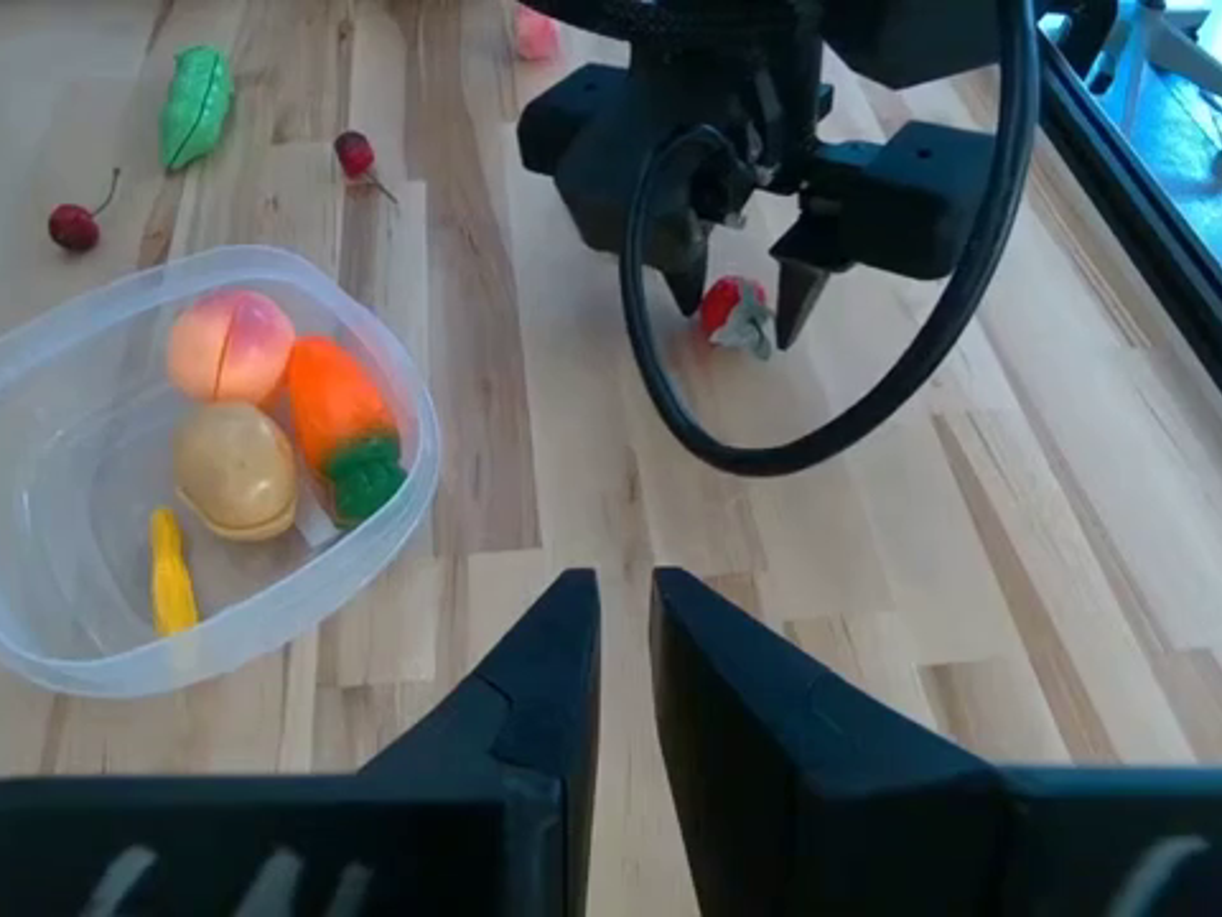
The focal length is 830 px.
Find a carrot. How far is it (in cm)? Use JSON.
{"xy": [344, 421], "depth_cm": 31.7}
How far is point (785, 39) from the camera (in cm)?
27.4
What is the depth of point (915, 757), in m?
0.060
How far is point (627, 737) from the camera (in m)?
0.294
